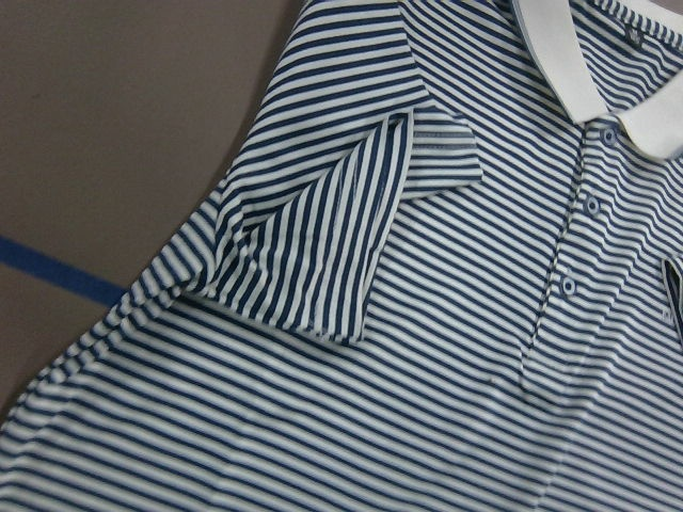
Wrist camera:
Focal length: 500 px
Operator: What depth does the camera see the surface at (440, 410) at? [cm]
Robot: About 24.2 cm.
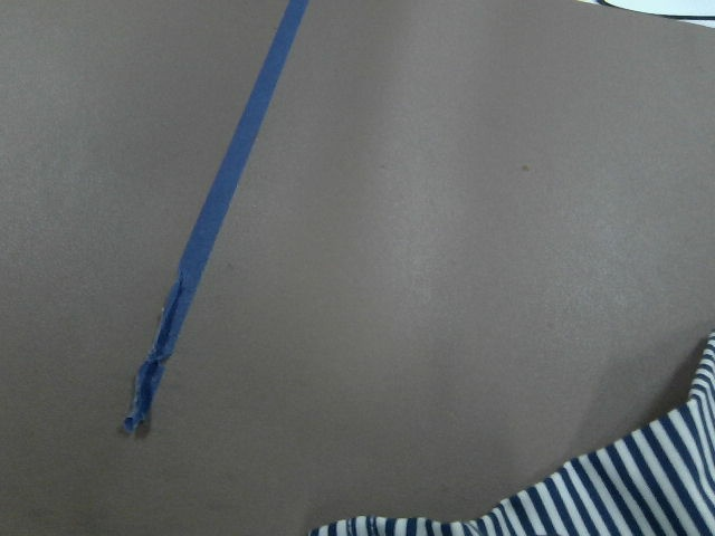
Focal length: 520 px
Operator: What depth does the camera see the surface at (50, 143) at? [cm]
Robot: About 22.1 cm.
